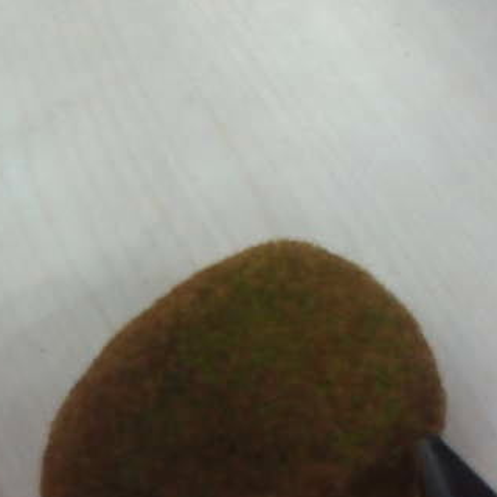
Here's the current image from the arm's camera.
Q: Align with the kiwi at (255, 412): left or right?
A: Right.
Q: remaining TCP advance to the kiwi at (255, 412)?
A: That'd be 0.006m.
